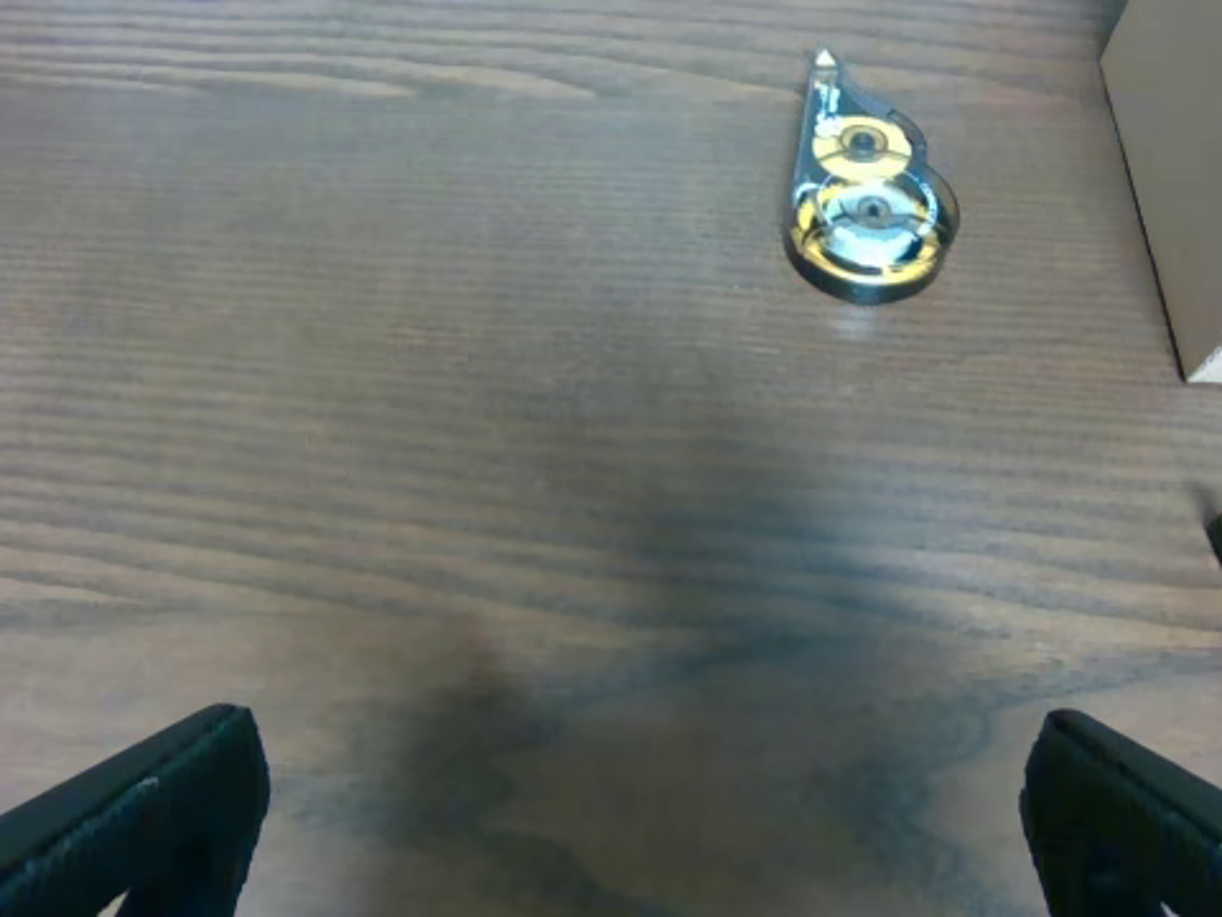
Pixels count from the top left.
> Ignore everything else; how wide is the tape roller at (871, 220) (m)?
About 0.045m.
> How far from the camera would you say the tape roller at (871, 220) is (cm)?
Depth: 22.8cm.
